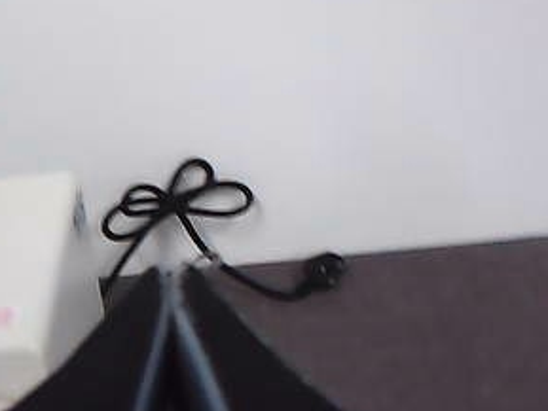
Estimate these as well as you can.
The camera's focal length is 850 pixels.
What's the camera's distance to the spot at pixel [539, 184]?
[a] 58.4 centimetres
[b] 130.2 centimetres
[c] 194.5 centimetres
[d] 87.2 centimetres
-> d
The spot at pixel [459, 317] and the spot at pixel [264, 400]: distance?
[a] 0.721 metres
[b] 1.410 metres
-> a
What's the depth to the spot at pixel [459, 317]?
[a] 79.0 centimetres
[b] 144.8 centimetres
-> a
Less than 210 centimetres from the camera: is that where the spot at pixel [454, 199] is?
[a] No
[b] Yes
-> b
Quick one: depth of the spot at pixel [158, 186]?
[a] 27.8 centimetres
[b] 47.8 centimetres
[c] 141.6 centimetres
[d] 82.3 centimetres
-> d
